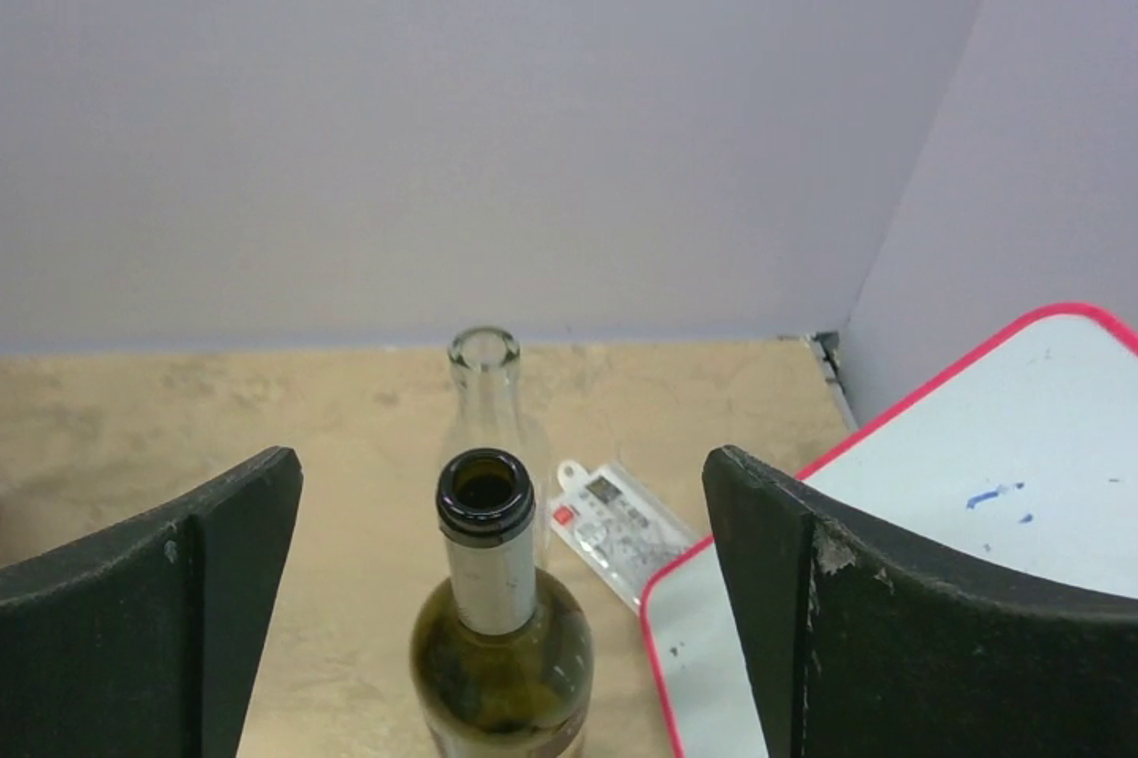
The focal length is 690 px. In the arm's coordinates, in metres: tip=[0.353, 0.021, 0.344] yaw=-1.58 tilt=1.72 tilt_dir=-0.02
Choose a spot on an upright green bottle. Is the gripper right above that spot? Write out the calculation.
Upright green bottle: at (489, 544)
Spot straight below the gripper: (533, 723)
Gap right in the picture: about -0.008 m
Gap up in the picture: about 0.015 m
Picture right, in the arm's axes = (cos(yaw), sin(yaw)) = (cos(-1.58), sin(-1.58)) = (-0.009, -1.000)
Picture up, in the arm's axes = (-sin(yaw), cos(yaw)) = (1.000, -0.009)
Move = gap right * picture right + gap up * picture up = -0.008 * (-0.009, -1.000) + 0.015 * (1.000, -0.009) = (0.015, 0.008) m
Goal = tip + move = (0.353, 0.021) + (0.015, 0.008) = (0.368, 0.029) m
Length of the move = sqrt(0.015^2 + 0.008^2) = 0.017 m
Lined up (within 0.02 m)? 0.017 < 0.02, so yes
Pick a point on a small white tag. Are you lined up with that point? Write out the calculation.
Small white tag: at (614, 523)
Spot straight below the gripper: (533, 723)
Gap right in the picture: about 0.058 m
Gap up in the picture: about 0.215 m
Picture right, in the arm's axes = (cos(yaw), sin(yaw)) = (cos(-1.58), sin(-1.58)) = (-0.009, -1.000)
Picture up, in the arm's axes = (-sin(yaw), cos(yaw)) = (1.000, -0.009)
Move = gap right * picture right + gap up * picture up = 0.058 * (-0.009, -1.000) + 0.215 * (1.000, -0.009) = (0.214, -0.060) m
Goal = tip + move = (0.353, 0.021) + (0.214, -0.060) = (0.567, -0.039) m
Length of the move = sqrt(0.214^2 + (-0.060)^2) = 0.222 m
Lined up (within 0.02 m)? 0.222 >= 0.02, so no
